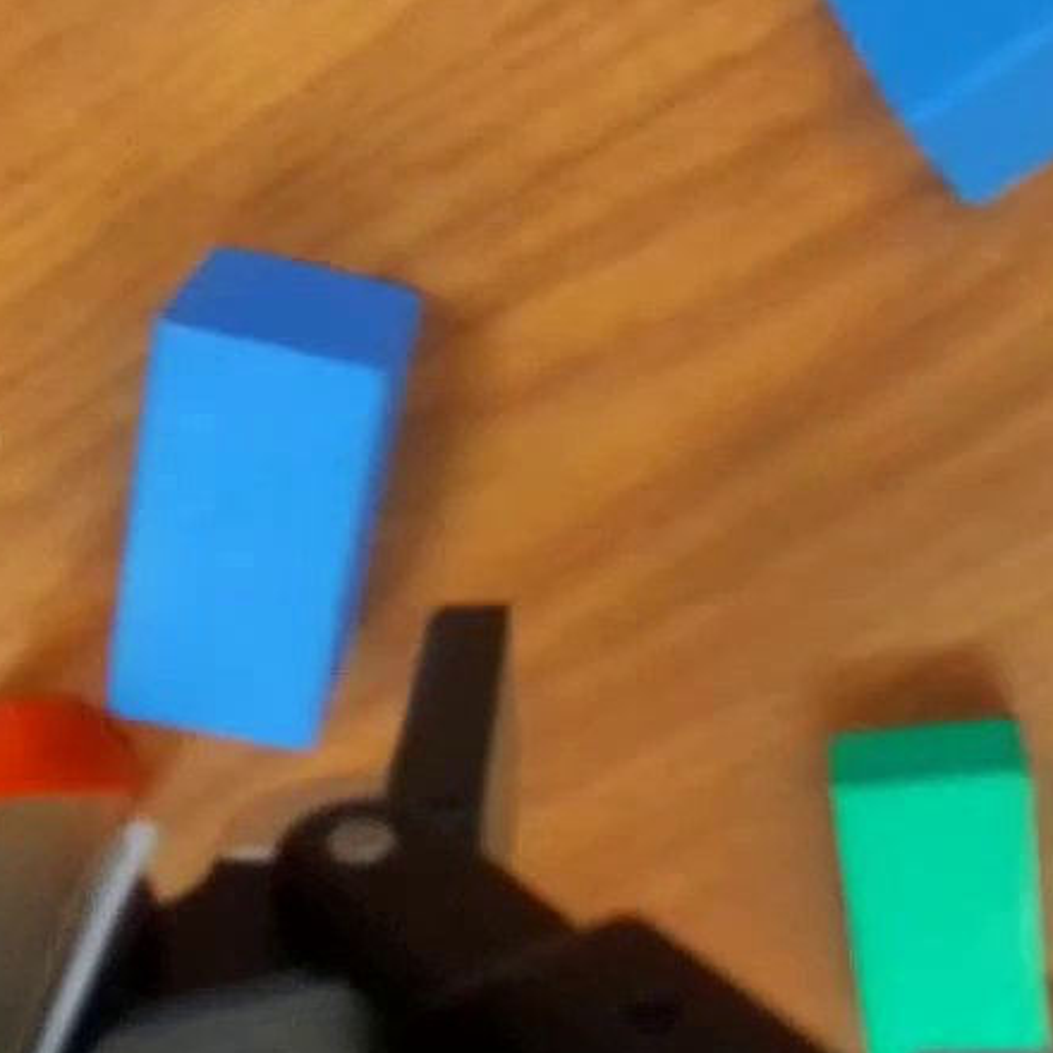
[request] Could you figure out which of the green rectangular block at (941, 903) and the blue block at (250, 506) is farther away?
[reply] the green rectangular block
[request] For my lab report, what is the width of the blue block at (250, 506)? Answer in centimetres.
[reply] ~3.1 centimetres
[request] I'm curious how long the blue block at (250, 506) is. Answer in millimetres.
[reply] ~65 millimetres
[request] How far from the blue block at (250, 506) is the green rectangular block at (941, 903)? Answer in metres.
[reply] ~0.121 metres
